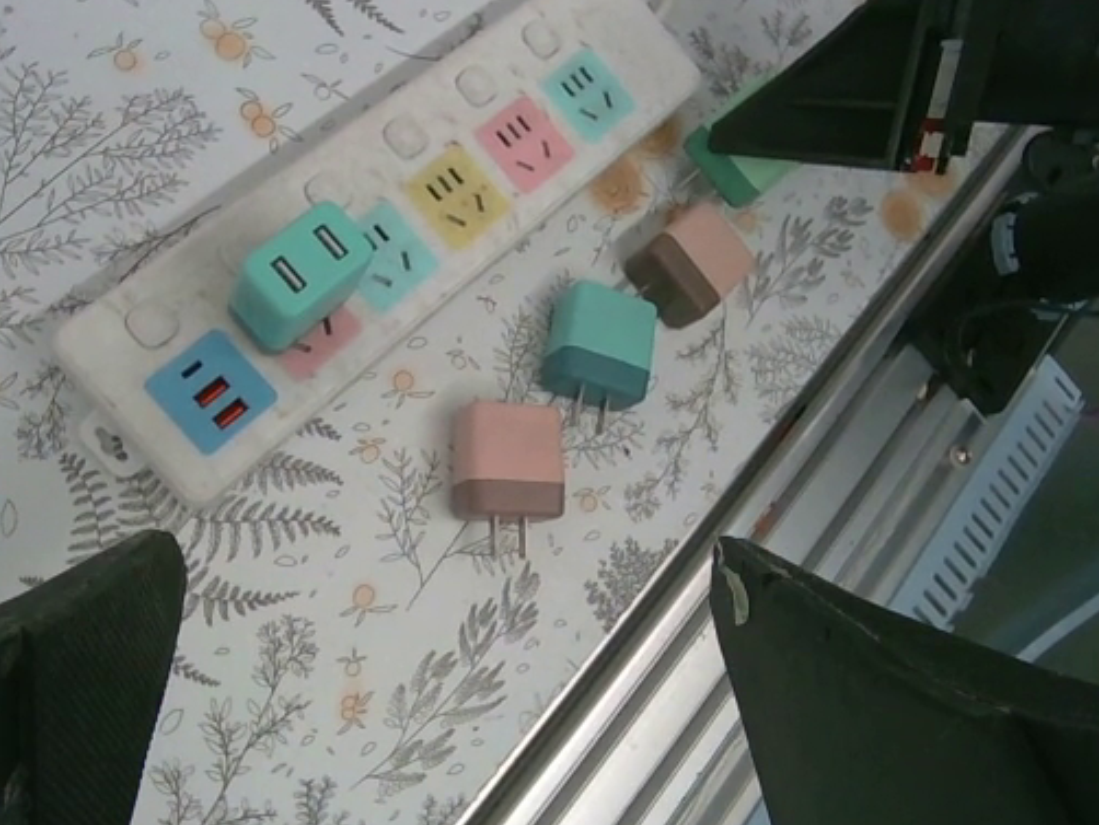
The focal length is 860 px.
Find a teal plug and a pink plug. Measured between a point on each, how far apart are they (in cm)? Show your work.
Teal plug: at (301, 276), depth ≈ 26.9 cm
Pink plug: at (511, 465), depth ≈ 33.6 cm
Gap across the image ≈ 9.4 cm
Depth gap = 33.6 - 26.9 = 6.7 cm
Total distance = sqrt(gap across the image^2 + depth gap^2) = sqrt(9.4^2 + 6.7^2) = 11.5 cm
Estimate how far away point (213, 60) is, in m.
0.35
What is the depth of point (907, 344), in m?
0.45
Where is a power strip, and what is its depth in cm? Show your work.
Location: (480, 147)
Edge pixels: (322, 144), (445, 300)
Size in the image = sqrt((445 - 322)^2 + (300 - 144)^2) = 199 px
True size ≈ 7.6 cm
Distance from the camera = focal length * true size / size in the image = 860 * 7.6 / 199 = 32.8 cm
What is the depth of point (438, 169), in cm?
34.3
